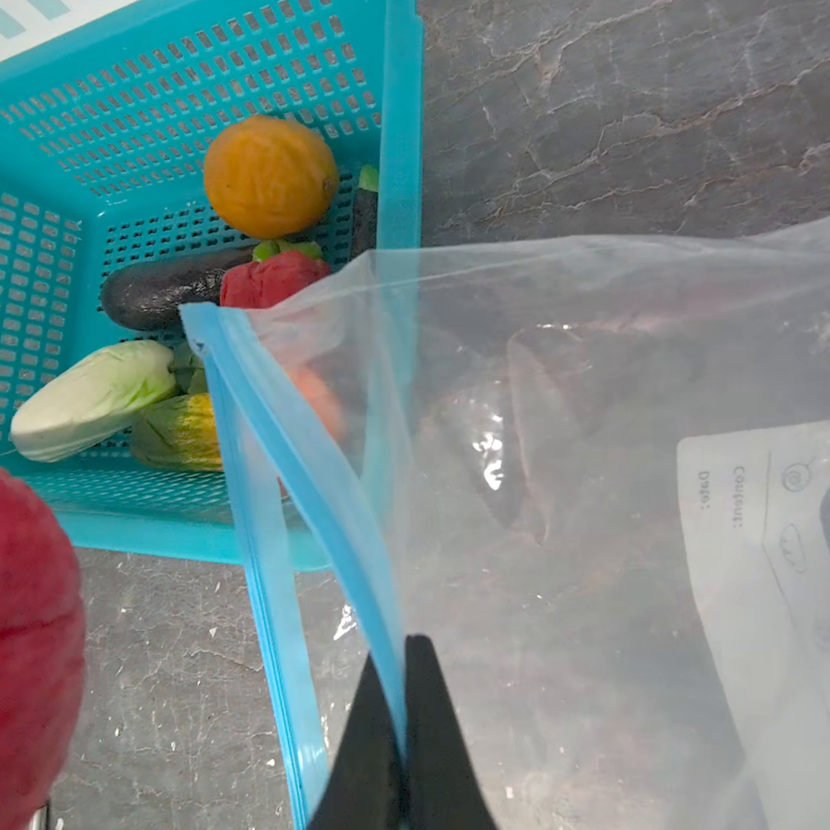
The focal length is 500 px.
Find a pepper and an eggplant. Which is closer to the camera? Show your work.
Pepper: pixel (271, 282), depth ≈ 25.7 cm
Eggplant: pixel (167, 289), depth ≈ 31.7 cm
Comparison: 25.7 < 31.7
Closer: pepper
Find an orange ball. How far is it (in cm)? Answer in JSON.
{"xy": [271, 175], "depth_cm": 27.6}
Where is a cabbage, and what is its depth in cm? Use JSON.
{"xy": [92, 401], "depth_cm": 31.2}
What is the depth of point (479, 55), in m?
0.31
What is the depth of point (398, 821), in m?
0.07
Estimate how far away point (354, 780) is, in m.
0.06
